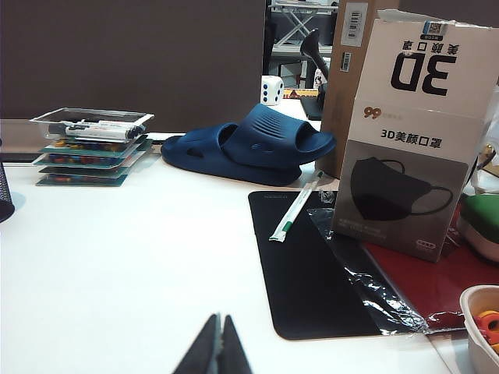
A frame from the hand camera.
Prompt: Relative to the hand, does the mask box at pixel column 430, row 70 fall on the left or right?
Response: Right!

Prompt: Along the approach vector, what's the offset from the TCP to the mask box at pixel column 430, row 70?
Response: About 287 millimeters.

